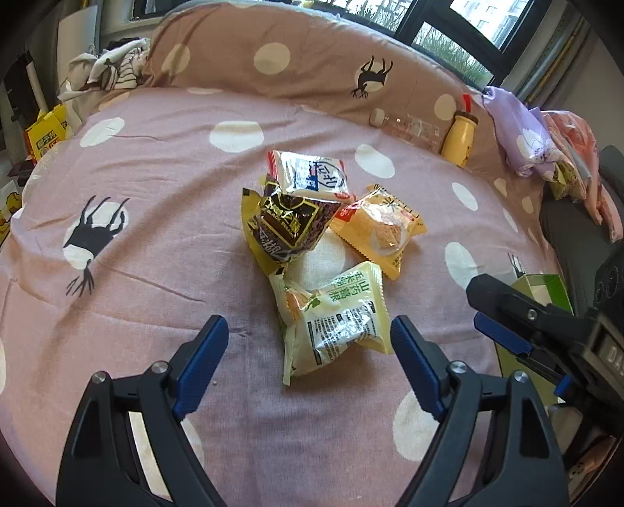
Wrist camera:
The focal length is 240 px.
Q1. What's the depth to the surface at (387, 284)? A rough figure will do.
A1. Roughly 21cm from the viewpoint.

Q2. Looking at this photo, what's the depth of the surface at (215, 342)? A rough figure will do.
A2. 10cm.

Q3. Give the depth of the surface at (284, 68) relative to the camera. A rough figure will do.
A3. The camera is 35cm from the surface at (284, 68).

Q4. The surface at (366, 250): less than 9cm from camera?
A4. no

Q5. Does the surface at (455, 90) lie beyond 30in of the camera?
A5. no

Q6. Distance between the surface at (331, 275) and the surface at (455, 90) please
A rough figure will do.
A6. It's about 55cm.

